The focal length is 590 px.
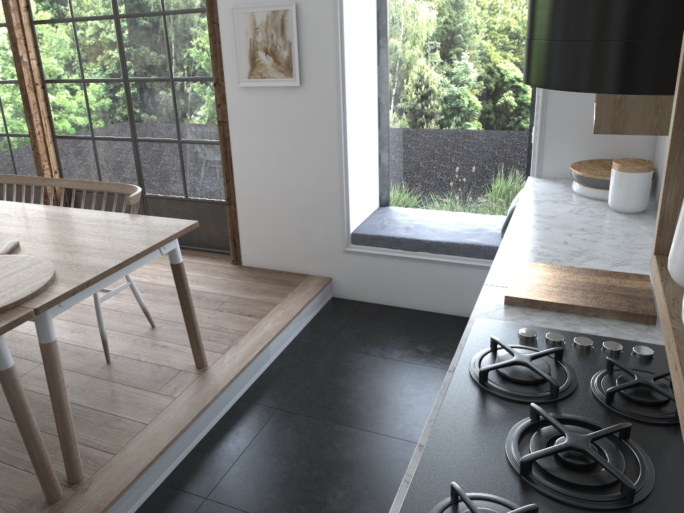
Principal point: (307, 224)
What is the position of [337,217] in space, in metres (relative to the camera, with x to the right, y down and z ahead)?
(0.19, -0.05, 3.71)

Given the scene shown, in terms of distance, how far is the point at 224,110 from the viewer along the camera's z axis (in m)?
3.81

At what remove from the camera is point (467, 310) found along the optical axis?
354 centimetres

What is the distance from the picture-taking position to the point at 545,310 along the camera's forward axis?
5.72 feet

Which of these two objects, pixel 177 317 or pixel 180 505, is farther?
pixel 177 317

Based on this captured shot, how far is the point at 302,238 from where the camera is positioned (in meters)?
3.87

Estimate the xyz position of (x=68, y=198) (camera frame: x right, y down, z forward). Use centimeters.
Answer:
(-198, -22, 489)

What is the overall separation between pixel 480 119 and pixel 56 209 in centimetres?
256

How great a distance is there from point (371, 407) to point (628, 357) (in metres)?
1.50

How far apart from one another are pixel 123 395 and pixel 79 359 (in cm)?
48

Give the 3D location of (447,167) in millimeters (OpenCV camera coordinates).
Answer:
(929, -383, 3924)

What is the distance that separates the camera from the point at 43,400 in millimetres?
2742

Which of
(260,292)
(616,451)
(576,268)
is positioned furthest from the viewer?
(260,292)

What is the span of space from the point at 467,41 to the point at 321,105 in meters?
1.00

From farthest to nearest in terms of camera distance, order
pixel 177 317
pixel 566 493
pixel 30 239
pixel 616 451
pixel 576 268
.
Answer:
1. pixel 177 317
2. pixel 30 239
3. pixel 576 268
4. pixel 616 451
5. pixel 566 493

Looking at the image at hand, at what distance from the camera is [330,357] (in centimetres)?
321

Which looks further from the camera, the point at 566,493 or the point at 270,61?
the point at 270,61

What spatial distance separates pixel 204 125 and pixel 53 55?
1397 mm

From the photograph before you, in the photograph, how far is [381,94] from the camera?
3949 mm

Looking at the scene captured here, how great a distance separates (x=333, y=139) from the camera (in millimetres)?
3558

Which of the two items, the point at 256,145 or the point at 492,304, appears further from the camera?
the point at 256,145

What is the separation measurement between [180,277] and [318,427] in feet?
3.07

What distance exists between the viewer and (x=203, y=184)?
14.0 ft
